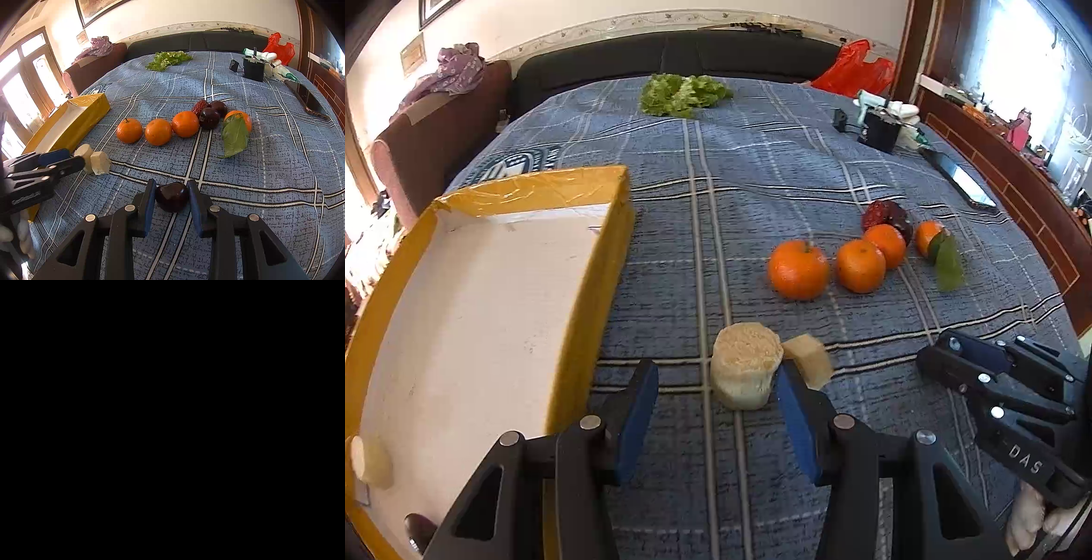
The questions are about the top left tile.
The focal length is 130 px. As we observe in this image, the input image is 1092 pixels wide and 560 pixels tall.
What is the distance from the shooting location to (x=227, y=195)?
11.3cm

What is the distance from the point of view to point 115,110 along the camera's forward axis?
0.256 meters

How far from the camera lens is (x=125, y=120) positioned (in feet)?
0.571

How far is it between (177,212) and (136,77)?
0.389 metres

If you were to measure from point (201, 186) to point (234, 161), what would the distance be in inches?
1.84

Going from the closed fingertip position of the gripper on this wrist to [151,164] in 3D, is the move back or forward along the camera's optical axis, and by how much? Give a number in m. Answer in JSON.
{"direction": "forward", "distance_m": 0.024}

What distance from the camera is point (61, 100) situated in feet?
7.177

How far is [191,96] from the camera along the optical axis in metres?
0.232

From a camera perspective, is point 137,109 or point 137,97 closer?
point 137,109

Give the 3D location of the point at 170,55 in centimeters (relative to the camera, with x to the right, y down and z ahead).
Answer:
(-0.1, -33.0, 38.3)

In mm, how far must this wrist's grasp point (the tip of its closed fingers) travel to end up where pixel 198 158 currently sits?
44

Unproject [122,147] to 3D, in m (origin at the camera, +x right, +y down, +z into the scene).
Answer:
(-0.069, -0.002, 0.183)

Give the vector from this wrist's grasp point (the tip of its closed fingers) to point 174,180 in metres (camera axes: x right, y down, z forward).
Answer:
(0.004, -0.003, 0.006)

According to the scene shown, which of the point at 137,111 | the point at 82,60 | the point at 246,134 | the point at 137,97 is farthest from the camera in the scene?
the point at 82,60

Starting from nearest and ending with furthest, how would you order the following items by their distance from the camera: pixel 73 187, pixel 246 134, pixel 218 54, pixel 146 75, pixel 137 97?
pixel 246 134 → pixel 73 187 → pixel 137 97 → pixel 146 75 → pixel 218 54

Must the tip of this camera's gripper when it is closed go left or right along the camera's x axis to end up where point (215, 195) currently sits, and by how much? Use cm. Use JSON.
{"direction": "right", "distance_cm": 4.2}

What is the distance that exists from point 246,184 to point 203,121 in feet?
0.304

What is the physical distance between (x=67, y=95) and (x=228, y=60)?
2.984 metres

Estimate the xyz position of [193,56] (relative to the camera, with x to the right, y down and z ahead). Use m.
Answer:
(0.089, -0.362, 0.424)

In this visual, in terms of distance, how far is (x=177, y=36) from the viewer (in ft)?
3.414

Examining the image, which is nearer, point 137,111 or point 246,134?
point 246,134

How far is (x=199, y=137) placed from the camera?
0.544 ft

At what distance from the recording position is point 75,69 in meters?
0.896

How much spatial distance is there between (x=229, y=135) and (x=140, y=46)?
5.565 ft

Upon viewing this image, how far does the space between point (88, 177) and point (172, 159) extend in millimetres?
121

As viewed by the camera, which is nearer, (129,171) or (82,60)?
(129,171)

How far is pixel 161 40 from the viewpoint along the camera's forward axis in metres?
1.124
